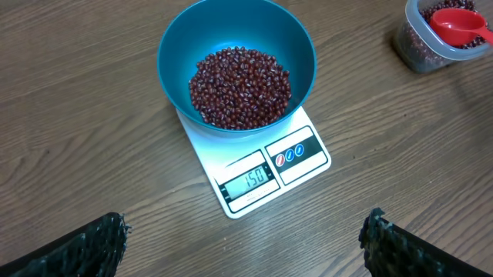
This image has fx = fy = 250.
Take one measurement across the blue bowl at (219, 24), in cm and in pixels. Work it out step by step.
Real span ≈ 16.8 cm
Opposite edges: (158, 66), (316, 66)
Apparent span = 316 - 158 = 158 px
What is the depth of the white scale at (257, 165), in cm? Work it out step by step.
Real span ≈ 15.2 cm
Opposite edges: (203, 166), (306, 115)
Apparent span = sqrt((306 - 203)^2 + (166 - 115)^2) = 115 px
Depth = focal length * real span / apparent span = 250 * 15.2 / 115 = 33.0 cm
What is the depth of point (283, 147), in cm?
32.5
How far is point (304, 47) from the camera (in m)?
0.28
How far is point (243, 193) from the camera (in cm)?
31.0
